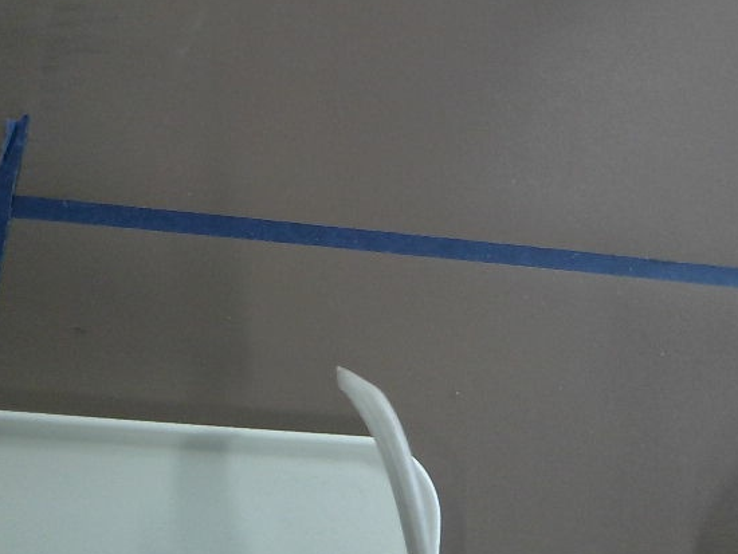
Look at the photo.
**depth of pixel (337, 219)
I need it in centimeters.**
Maybe 28.8 centimeters.

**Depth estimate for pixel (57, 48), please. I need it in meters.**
Pixel (57, 48) sits about 0.285 meters away.

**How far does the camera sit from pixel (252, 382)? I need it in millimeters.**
272 millimeters, roughly.

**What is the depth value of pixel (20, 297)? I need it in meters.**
It's about 0.266 meters away.

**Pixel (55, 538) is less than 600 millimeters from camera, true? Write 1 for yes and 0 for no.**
1

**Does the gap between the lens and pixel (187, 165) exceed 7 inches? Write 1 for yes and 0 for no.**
1

